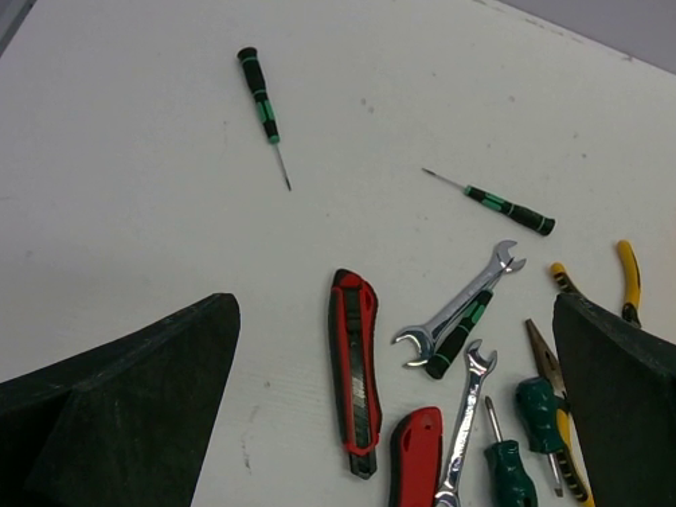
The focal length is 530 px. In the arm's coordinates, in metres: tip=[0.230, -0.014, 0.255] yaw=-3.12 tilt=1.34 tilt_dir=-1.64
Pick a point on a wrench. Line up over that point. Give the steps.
Wrench: pixel (479, 367)
Spot straight below the gripper: (279, 417)
Gap right in the picture ≈ 0.164 m
Gap up in the picture ≈ 0.047 m
Picture right, in the arm's axes = (cos(yaw), sin(yaw)) = (cos(-3.12), sin(-3.12)) = (-1.000, -0.022)
Picture up, in the arm's axes = (-sin(yaw), cos(yaw)) = (0.022, -1.000)
Move = gap right × picture right + gap up × picture up = 0.164 × (-1.000, -0.022) + 0.047 × (0.022, -1.000) = (-0.163, -0.051) m
New position = tip + move = (0.230, -0.014) + (-0.163, -0.051) = (0.067, -0.065) m
Length of the move = √((-0.163)² + (-0.051)²) = 0.171 m
Lined up already (within 0.02 m)? 0.171 ≥ 0.02, so no
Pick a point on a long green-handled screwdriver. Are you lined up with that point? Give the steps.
Long green-handled screwdriver: pixel (523, 215)
Spot straight below the gripper: (279, 417)
Gap right in the picture ≈ 0.219 m
Gap up in the picture ≈ 0.201 m
Picture right, in the arm's axes = (cos(yaw), sin(yaw)) = (cos(-3.12), sin(-3.12)) = (-1.000, -0.022)
Picture up, in the arm's axes = (-sin(yaw), cos(yaw)) = (0.022, -1.000)
Move = gap right × picture right + gap up × picture up = 0.219 × (-1.000, -0.022) + 0.201 × (0.022, -1.000) = (-0.215, -0.206) m
New position = tip + move = (0.230, -0.014) + (-0.215, -0.206) = (0.015, -0.220) m
Length of the move = √((-0.215)² + (-0.206)²) = 0.298 m
Lined up (within 0.02 m)? 0.298 ≥ 0.02, so no
